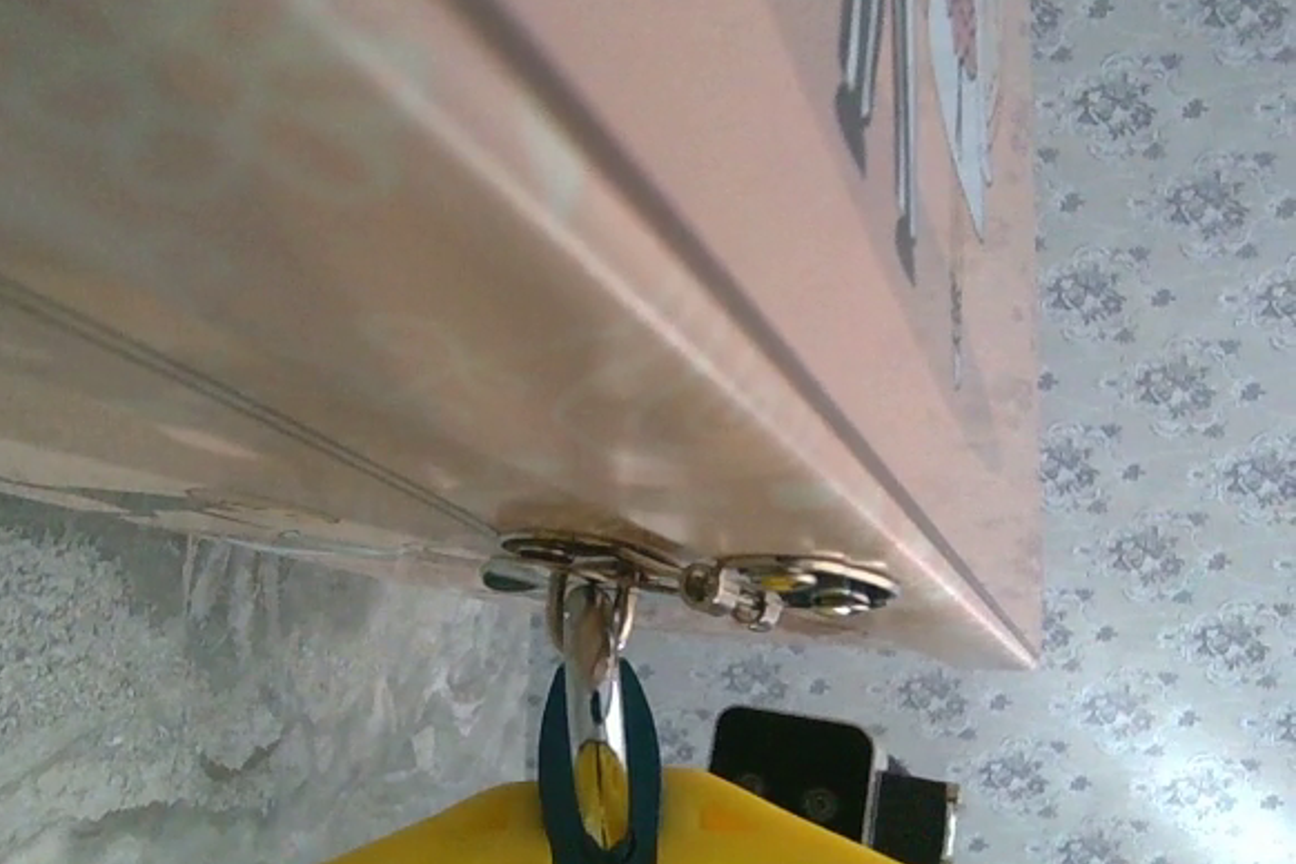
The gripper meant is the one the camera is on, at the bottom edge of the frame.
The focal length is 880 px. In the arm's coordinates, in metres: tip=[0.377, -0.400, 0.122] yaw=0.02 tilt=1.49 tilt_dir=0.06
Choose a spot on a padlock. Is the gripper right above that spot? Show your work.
Padlock: at (600, 776)
Spot straight below the gripper: left of the picture
Offset right in the picture ≈ -0.009 m, ignoring height (the point only appears right of the landing spot because of the viewpoint)
Offset up in the picture ≈ 0.015 m
Picture right, in the arm's axes = (cos(yaw), sin(yaw)) = (cos(0.02), sin(0.02)) = (1.000, 0.020)
Picture up, in the arm's axes = (-sin(yaw), cos(yaw)) = (-0.020, 1.000)
Move = offset right · picture right + offset up · picture up = -0.009 · (1.000, 0.020) + 0.015 · (-0.020, 1.000) = (-0.009, 0.015) m
Goal = tip + move = (0.377, -0.400) + (-0.009, 0.015) = (0.368, -0.385) m
Distance to move = √((-0.009)² + 0.015²) = 0.017 m
Lined up (within 0.02 m)? 0.017 < 0.02, so yes
